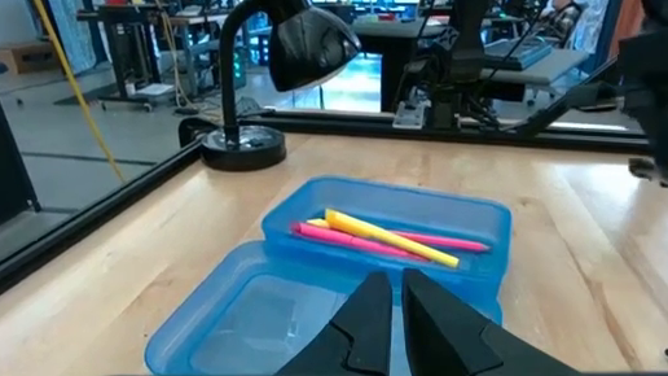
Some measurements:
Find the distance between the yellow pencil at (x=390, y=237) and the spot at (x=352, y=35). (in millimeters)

About 311 millimeters.

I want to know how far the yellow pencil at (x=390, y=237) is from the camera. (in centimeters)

I'd estimate 39.9 centimeters.

